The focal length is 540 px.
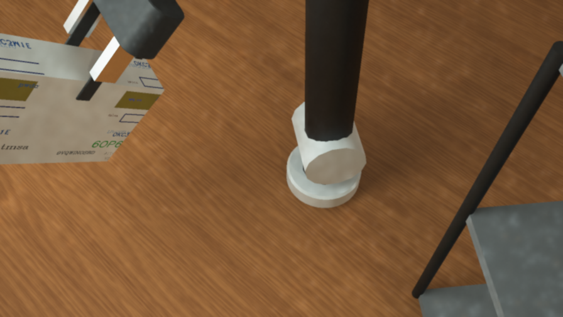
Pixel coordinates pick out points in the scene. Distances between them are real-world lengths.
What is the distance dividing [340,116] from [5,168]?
23.82 inches

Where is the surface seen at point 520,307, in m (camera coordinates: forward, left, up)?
(0.550, -0.243, -0.152)

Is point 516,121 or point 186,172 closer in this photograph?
point 516,121

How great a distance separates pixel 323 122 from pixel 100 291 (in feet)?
1.39

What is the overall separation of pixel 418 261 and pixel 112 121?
0.51 m

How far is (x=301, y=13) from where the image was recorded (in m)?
1.20

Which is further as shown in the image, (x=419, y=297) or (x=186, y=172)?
(x=186, y=172)

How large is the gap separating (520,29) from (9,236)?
1.09 metres

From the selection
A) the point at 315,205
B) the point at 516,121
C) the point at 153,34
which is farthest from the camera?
the point at 315,205

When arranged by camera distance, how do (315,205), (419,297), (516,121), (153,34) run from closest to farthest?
(516,121) → (153,34) → (419,297) → (315,205)

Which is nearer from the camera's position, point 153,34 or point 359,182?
point 153,34

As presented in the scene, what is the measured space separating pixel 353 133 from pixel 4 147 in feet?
1.56

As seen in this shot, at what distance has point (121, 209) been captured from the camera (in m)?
0.91

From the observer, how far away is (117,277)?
0.84 meters

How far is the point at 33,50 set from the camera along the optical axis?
0.60 metres

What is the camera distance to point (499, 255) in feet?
1.91

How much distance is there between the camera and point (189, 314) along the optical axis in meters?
0.81

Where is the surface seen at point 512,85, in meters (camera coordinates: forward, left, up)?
(1.083, -0.463, 0.145)

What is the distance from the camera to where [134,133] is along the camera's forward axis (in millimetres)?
998

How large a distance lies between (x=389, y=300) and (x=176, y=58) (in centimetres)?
63.7

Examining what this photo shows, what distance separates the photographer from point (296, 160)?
0.93m

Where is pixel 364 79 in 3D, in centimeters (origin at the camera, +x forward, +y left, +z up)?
(108.6, -16.6, 15.8)

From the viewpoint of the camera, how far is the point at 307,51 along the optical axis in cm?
68.5
